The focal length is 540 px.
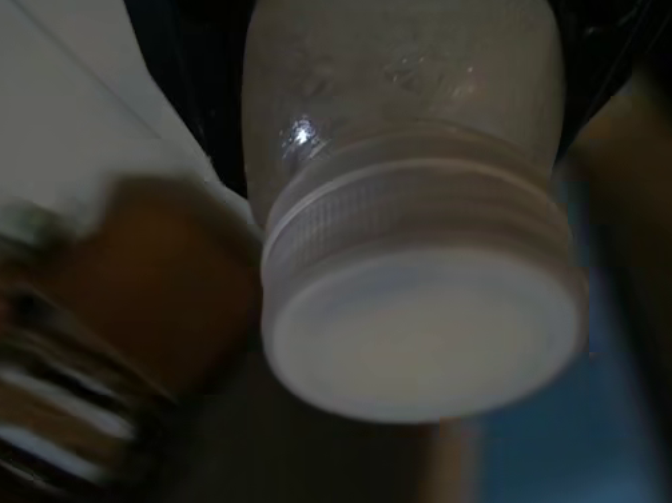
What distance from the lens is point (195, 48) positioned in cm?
6.9

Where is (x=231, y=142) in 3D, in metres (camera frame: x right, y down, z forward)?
(-0.016, -0.016, 0.081)

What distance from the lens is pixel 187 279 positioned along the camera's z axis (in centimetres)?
88.0

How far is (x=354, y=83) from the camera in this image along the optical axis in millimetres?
70

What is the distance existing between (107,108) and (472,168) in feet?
2.783

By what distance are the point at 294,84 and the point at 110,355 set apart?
0.874 m

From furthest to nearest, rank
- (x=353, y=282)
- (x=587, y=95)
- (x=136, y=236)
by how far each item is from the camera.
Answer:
(x=136, y=236) → (x=587, y=95) → (x=353, y=282)

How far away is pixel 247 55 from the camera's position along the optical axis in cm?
7.4

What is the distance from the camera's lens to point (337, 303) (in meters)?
0.060

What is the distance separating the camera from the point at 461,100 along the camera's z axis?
69 millimetres

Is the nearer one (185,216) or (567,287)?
(567,287)

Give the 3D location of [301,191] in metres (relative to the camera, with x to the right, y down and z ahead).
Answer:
(-0.004, -0.007, 0.066)

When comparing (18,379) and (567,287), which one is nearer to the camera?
(567,287)

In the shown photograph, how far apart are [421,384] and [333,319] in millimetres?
20

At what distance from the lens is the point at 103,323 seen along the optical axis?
0.831 metres

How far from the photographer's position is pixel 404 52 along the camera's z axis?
0.071m

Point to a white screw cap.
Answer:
[420, 324]

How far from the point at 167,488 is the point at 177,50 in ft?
2.915
